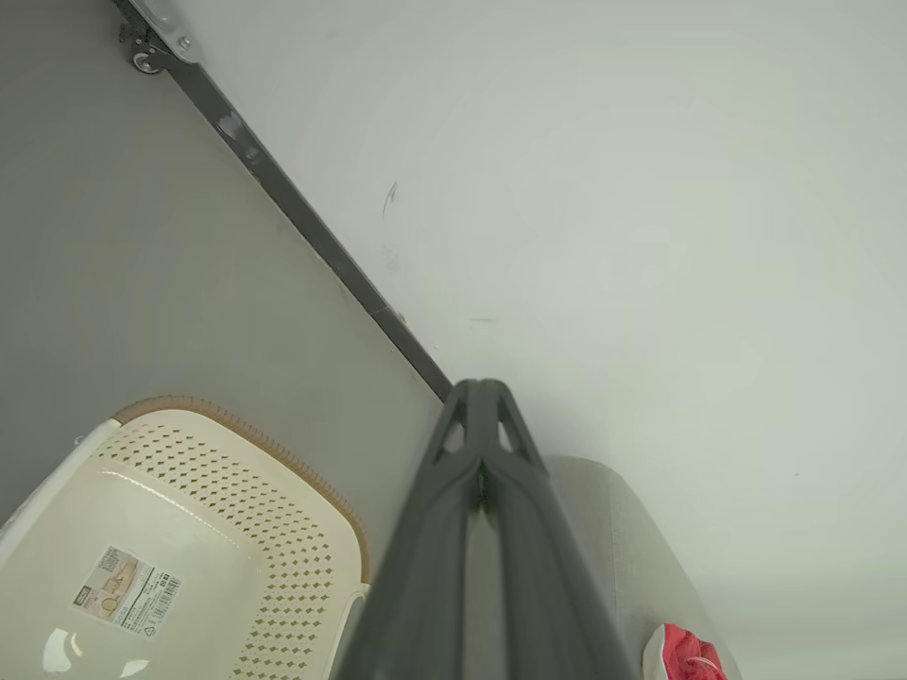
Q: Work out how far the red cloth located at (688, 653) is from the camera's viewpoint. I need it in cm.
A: It's 57.1 centimeters away.
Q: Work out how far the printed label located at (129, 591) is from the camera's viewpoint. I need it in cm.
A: It's 42.6 centimeters away.
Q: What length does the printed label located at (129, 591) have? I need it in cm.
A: I'd put the printed label located at (129, 591) at 8.1 centimeters.
